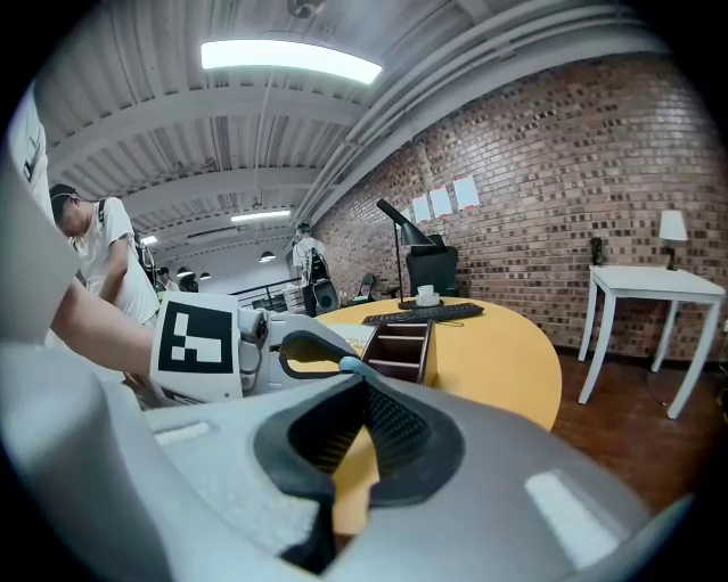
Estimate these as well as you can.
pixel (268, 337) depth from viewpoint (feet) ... 0.5
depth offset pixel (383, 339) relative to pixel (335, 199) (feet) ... -9.9
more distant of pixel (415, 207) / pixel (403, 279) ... pixel (403, 279)
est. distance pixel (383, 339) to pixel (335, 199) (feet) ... 12.0
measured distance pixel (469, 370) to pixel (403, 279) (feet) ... 7.1
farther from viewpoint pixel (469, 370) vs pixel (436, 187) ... pixel (436, 187)
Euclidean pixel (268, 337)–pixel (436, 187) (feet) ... 6.7
